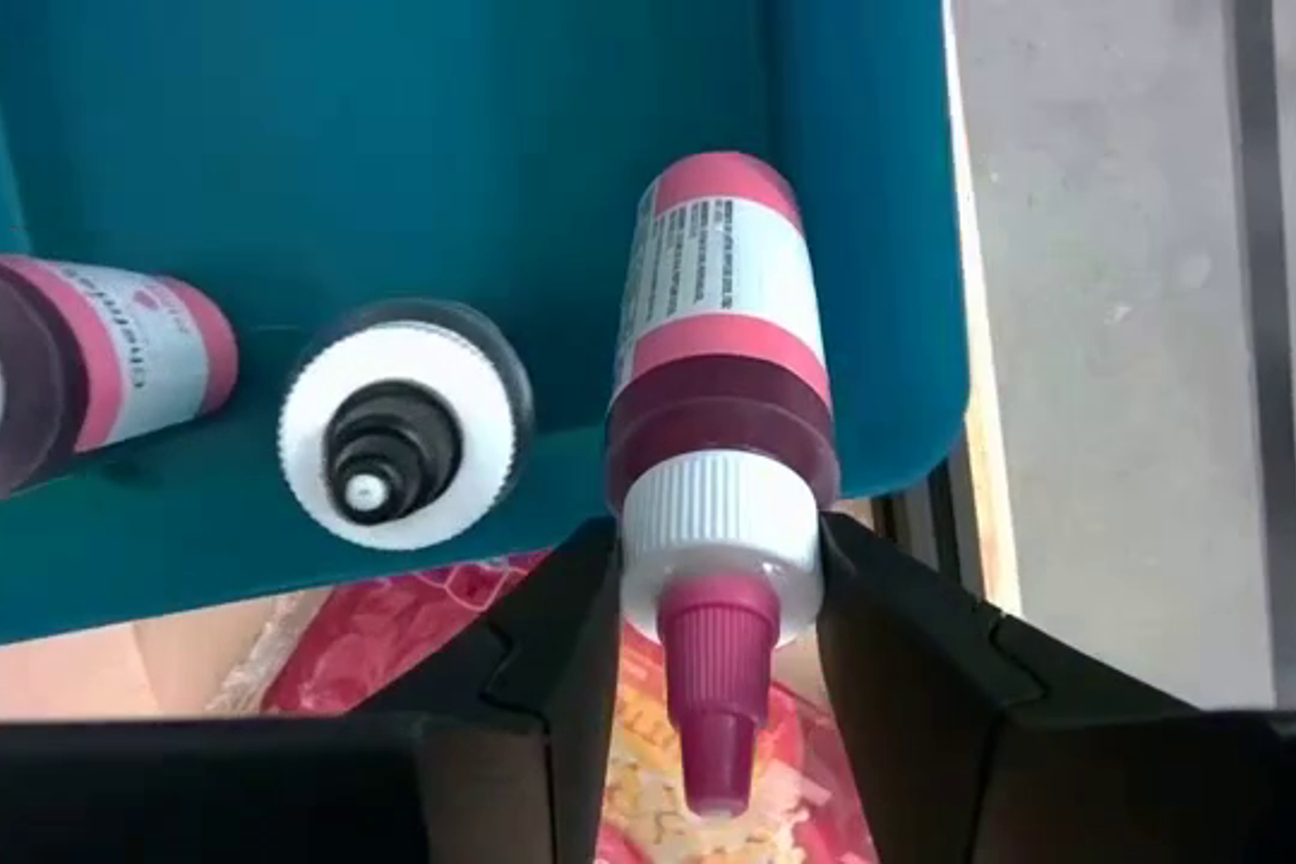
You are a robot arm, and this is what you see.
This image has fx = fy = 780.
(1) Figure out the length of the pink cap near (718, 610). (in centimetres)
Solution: 2.5
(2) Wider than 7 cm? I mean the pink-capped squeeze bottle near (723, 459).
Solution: no
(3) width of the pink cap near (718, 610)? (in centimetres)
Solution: 1.1
